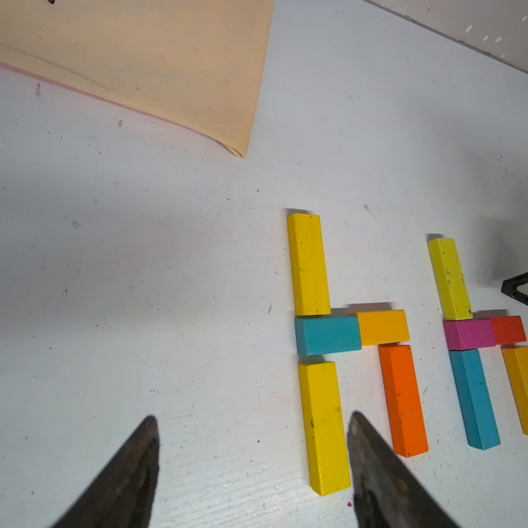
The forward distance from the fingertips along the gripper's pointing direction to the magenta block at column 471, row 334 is 194 millimetres.
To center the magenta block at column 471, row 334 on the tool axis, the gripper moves 244 millimetres to the right and 129 millimetres down.
